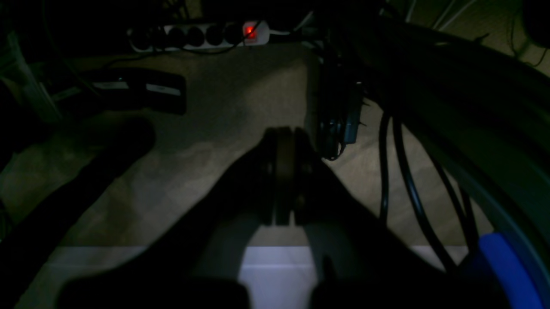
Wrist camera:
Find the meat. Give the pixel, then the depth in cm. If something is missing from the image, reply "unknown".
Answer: unknown
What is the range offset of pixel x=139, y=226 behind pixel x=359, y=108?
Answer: Seen from the camera, pixel x=139, y=226 lies further off than pixel x=359, y=108 by about 37.5 centimetres.
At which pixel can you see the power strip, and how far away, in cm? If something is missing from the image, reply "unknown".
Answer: x=202, y=36, 50.7 centimetres
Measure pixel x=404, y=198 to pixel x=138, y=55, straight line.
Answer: The 3D distance between pixel x=404, y=198 and pixel x=138, y=55 comes to 104.5 centimetres.
